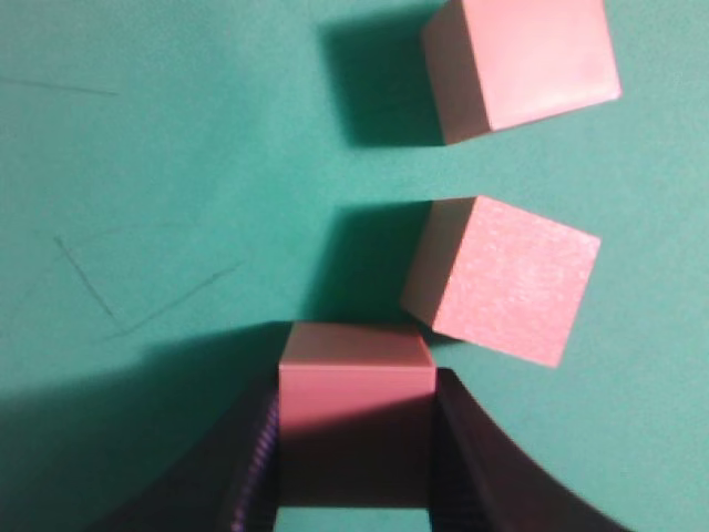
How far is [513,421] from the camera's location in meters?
0.151

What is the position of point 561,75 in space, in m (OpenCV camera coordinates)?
(0.043, -0.035, 0.114)

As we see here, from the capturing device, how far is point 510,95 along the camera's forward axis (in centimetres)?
11.3

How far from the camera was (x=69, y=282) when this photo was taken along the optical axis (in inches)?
5.11

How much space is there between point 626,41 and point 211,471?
0.146 meters

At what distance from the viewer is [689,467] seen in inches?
6.34

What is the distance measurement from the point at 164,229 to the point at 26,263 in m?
0.032

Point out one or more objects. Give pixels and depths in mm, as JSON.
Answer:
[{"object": "held cube", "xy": [355, 384], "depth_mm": 105}]

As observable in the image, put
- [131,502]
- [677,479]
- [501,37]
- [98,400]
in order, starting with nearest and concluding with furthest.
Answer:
[131,502]
[501,37]
[98,400]
[677,479]

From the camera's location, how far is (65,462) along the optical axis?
0.436ft

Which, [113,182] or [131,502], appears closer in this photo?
[131,502]

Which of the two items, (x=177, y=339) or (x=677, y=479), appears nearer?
(x=177, y=339)

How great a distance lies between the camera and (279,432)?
10.6cm

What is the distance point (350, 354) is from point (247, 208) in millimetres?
46

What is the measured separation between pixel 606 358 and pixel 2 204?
16.0cm

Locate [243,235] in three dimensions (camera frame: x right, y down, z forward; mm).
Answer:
(-28, -3, 135)

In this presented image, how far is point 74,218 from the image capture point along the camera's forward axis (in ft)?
0.422

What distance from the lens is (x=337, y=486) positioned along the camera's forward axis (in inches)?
4.25
